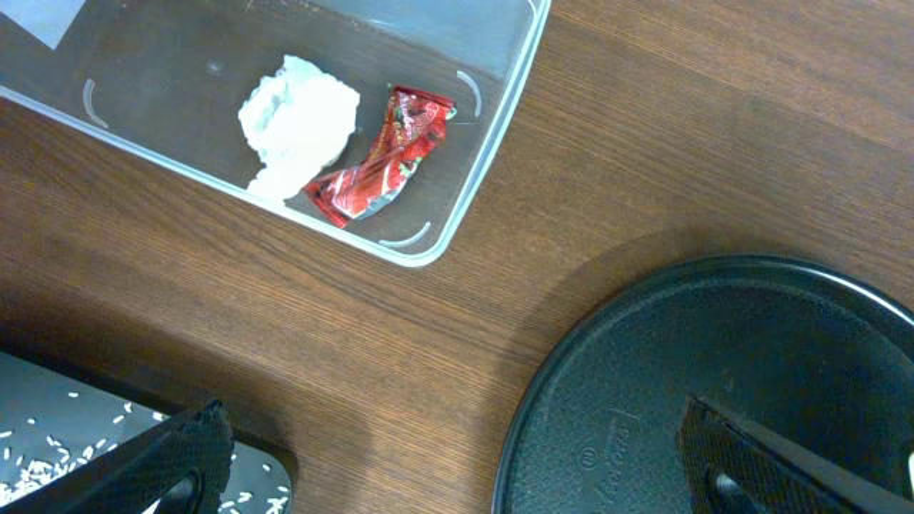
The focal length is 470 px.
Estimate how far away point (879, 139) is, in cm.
36.3
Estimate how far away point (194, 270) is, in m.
0.318
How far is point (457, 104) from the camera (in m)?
0.347
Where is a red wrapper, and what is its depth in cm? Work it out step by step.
Position in the image: (350, 193)
Edge pixels: (328, 217), (436, 95)
Size in the image = sqrt((436 - 328)**2 + (217 - 95)**2) = 163 px
Actual size ~ 11.1 cm
Depth = focal length * actual size / size in the image = 470 * 11.1 / 163 = 32.0 cm
